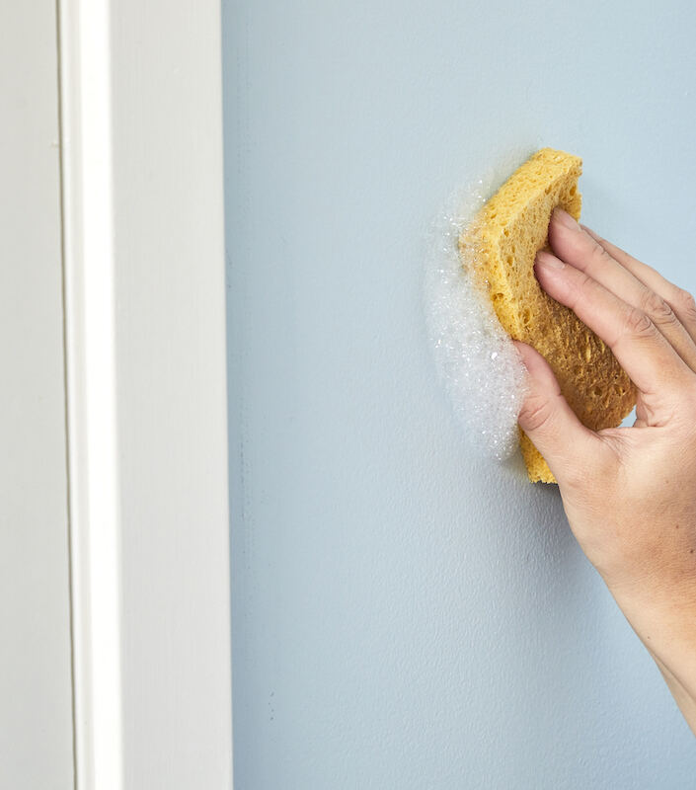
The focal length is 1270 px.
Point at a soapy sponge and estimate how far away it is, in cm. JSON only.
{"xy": [530, 305], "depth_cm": 48.4}
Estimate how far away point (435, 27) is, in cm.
48.5
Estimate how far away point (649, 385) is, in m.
0.49
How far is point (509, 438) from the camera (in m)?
0.50
